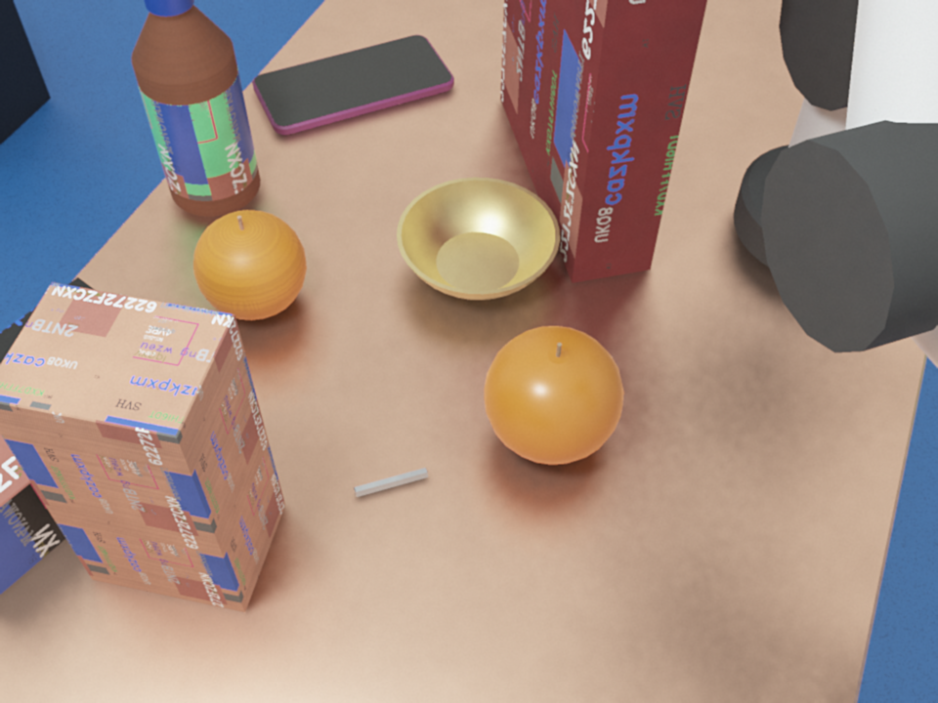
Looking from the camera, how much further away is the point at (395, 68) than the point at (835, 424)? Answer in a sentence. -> Depth-wise, the point at (395, 68) exceeds the point at (835, 424) by 202 mm.
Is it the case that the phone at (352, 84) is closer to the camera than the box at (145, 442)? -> no
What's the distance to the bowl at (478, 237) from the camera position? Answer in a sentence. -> In this image, the depth of the bowl at (478, 237) is roughly 726 mm.
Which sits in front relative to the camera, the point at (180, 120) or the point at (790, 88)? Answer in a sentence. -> In the depth comparison of the point at (180, 120) and the point at (790, 88), the closer one is the point at (180, 120).
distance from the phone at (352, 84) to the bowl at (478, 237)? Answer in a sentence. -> Between the phone at (352, 84) and the bowl at (478, 237), the distance is 193 mm.
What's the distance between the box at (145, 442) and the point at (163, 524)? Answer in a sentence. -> distance from the box at (145, 442) to the point at (163, 524) is roughly 75 mm
